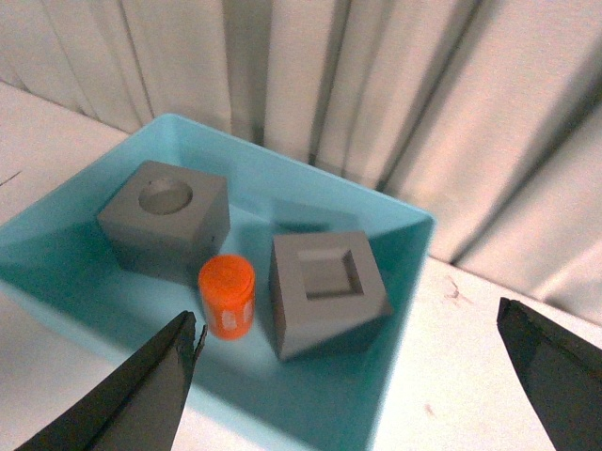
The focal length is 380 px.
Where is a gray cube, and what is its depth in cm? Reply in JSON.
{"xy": [166, 221], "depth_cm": 34.4}
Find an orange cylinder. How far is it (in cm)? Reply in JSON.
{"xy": [227, 277], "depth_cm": 31.5}
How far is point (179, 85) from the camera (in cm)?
42.8
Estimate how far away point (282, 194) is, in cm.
42.9
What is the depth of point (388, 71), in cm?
30.8
